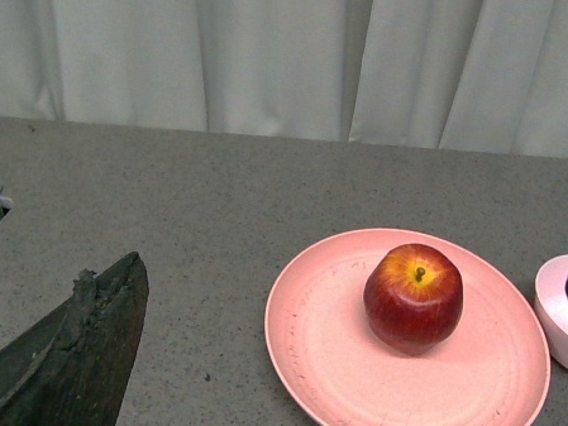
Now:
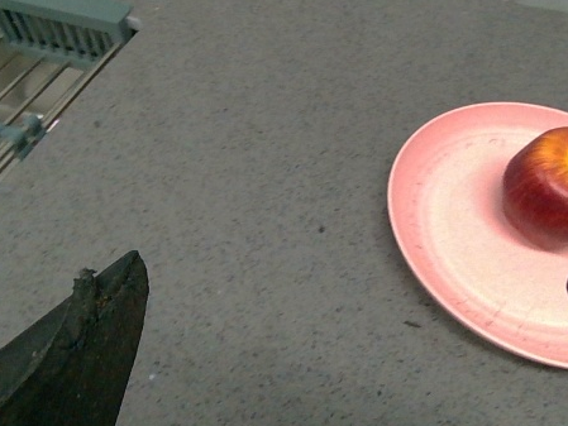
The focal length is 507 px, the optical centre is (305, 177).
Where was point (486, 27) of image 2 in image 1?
[337, 166]
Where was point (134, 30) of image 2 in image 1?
[6, 209]
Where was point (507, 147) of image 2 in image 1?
[368, 268]
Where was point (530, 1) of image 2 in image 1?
[371, 140]
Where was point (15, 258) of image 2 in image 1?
out of view
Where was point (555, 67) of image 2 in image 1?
[399, 192]
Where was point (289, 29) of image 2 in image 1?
[162, 190]
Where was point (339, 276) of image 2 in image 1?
[229, 421]
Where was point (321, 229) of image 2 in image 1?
[208, 377]
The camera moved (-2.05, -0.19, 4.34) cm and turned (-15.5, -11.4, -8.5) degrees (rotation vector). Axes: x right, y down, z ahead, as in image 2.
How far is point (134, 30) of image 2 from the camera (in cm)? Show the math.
Same point in image 1: (6, 209)
Lens distortion: small
Corrected for the turn = (6, 209) rotated by (15.5, 11.4, 8.5) degrees = (131, 38)
Shift in y = 38 - 30 = 8 px, too small to triangulate
Estimated depth: about 58.9 cm
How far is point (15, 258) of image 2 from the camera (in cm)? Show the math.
Same point in image 1: out of view, so can't triangulate
Estimated depth: about 36.4 cm
